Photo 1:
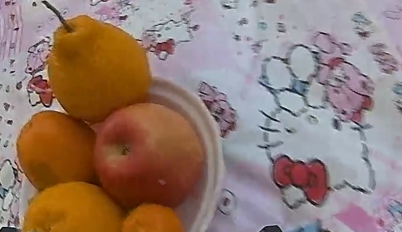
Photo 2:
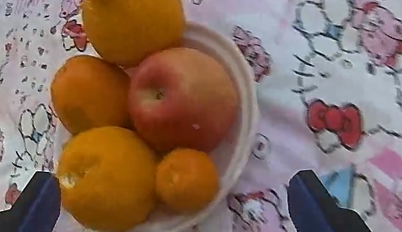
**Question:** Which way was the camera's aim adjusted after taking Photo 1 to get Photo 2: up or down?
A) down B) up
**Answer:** A)

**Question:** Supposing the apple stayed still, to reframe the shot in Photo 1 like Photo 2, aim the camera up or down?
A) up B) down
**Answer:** B)

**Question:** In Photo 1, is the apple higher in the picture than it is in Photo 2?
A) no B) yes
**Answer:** A)

